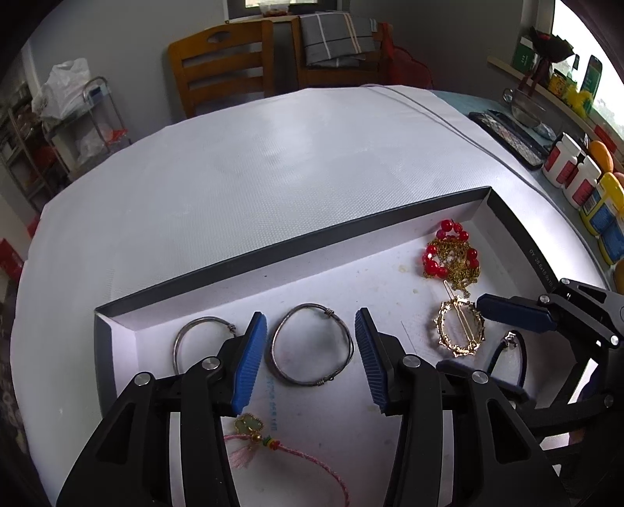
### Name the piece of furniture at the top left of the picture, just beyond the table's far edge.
It is a wooden chair with a slatted back.

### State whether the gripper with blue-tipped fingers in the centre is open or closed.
It is open.

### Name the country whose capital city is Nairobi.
Nairobi is the capital of Kenya.

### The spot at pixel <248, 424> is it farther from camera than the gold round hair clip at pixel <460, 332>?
no

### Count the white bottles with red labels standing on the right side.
There are two white bottles with red labels.

